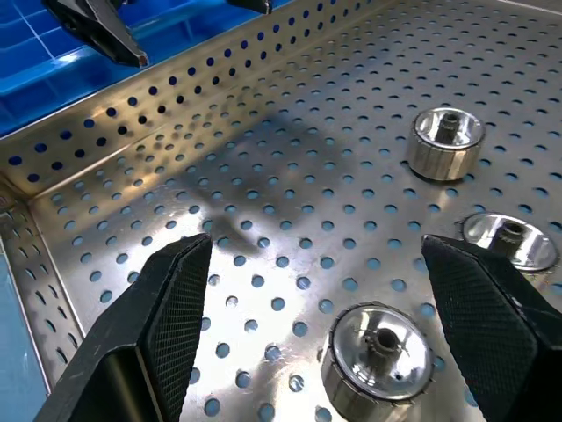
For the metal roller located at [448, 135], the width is 3.4 centimeters.
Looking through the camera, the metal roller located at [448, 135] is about 17.3 centimeters away.
